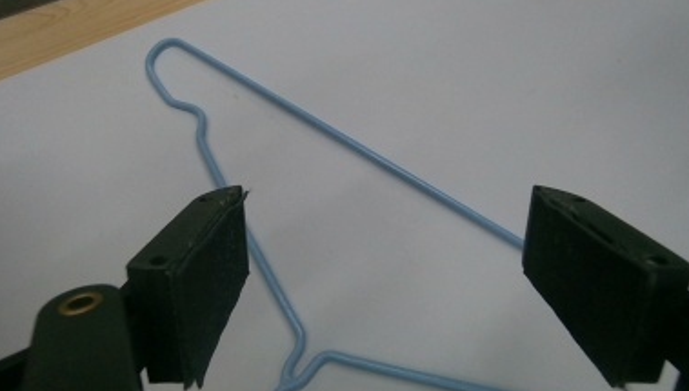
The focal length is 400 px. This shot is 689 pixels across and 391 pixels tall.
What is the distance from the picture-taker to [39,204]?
201 mm

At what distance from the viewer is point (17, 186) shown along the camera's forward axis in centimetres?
20.6

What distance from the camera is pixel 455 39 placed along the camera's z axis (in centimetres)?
27.8

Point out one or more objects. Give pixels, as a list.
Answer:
- wire [275, 288]

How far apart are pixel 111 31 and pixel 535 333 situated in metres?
0.342

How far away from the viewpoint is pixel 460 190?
0.708 feet

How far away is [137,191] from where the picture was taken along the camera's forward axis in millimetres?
207

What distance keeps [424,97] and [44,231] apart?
221 millimetres

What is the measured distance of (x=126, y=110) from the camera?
0.768 ft

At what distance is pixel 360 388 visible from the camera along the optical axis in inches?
6.52

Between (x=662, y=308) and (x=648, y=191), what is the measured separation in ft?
0.643

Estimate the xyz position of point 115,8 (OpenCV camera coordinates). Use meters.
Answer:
(-0.181, -0.149, 0.308)

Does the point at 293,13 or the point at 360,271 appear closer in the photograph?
the point at 360,271

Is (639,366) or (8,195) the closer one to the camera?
(639,366)

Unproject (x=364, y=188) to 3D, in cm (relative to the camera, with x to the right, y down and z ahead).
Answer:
(1.1, -0.4, 21.4)

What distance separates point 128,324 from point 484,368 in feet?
0.507

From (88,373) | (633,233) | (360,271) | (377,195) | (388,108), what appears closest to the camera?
(88,373)

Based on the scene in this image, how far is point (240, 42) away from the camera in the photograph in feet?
0.876
